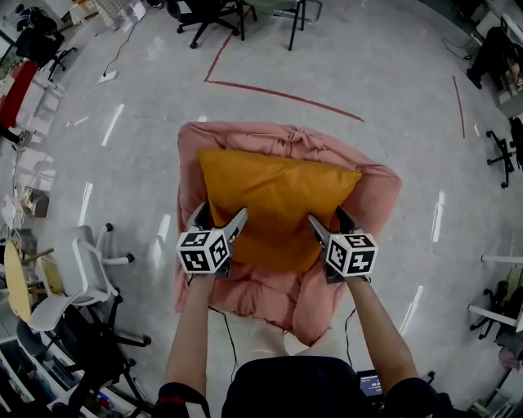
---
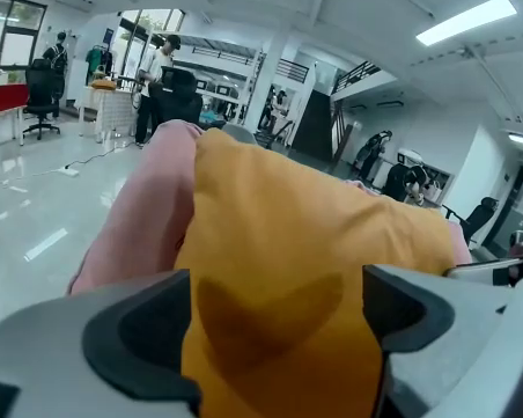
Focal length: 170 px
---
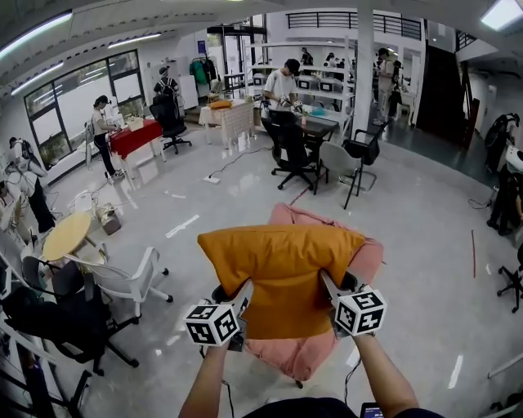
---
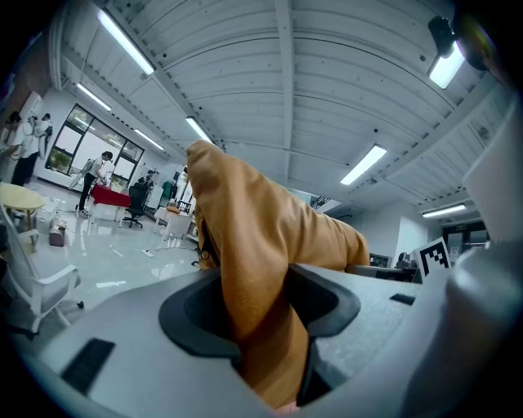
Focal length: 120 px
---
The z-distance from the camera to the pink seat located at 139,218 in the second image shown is 14.4 centimeters.
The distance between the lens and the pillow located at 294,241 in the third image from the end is 12.4 centimeters.
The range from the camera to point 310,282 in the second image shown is 11.8 centimeters.
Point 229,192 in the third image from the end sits 13.4 centimeters from the camera.
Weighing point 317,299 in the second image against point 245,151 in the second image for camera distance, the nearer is point 317,299 in the second image.
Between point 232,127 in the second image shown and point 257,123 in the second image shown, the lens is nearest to point 232,127 in the second image shown.
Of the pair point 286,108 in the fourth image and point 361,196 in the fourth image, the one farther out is point 361,196 in the fourth image.
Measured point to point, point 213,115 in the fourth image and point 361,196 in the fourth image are 430.7 centimeters apart.
